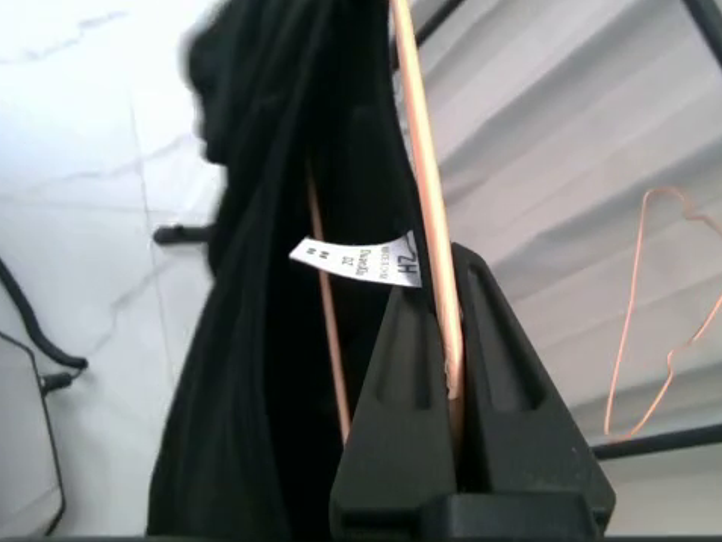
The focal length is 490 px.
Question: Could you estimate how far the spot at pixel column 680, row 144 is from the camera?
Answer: Around 42.5 in

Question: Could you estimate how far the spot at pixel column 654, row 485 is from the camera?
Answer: Around 43.5 in

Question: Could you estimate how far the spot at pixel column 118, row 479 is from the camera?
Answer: Around 38.4 in

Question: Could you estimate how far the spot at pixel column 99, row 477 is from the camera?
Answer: Around 37.7 in

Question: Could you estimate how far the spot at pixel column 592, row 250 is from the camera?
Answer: Around 50.1 in

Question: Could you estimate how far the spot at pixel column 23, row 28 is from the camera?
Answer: Around 48.6 in

